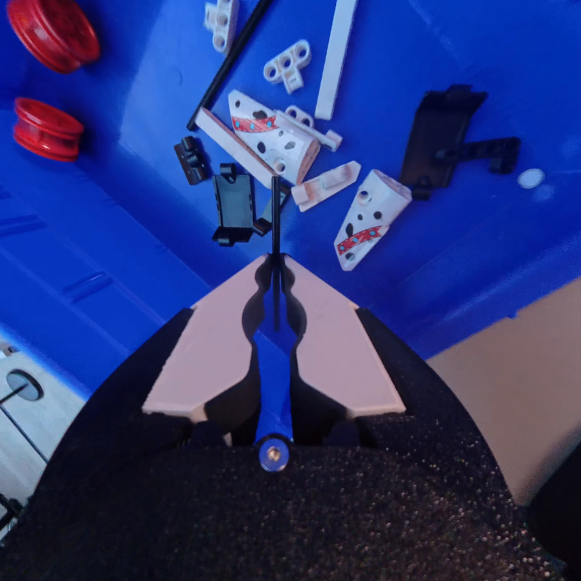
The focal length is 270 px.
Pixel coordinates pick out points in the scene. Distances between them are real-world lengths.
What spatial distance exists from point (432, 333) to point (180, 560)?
120mm

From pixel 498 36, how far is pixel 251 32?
10.4cm

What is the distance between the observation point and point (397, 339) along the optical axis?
0.086 m

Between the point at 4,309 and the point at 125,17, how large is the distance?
16.0 cm

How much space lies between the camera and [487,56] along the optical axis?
106 millimetres

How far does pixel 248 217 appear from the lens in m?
0.167

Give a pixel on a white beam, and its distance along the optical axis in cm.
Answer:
(340, 44), 11.8 cm

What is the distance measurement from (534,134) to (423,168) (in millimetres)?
43

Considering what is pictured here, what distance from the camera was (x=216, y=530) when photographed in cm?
4.3

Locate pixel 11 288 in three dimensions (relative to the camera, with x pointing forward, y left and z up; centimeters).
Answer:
(11.6, 12.6, 0.1)

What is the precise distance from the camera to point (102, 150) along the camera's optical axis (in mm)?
173

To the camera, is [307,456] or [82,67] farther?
[82,67]

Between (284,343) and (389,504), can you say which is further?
(284,343)

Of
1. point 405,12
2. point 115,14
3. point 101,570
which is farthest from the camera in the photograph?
point 115,14

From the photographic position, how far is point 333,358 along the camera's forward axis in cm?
7.9

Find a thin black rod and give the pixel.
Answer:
(275,216)

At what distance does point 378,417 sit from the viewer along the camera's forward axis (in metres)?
0.064

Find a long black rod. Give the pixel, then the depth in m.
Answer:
(238, 47), 0.130 m

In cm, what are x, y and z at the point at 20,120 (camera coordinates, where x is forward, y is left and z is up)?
(14.6, 15.5, 9.7)

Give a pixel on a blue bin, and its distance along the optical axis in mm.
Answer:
(462,54), 114 mm

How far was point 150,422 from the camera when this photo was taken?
0.199ft
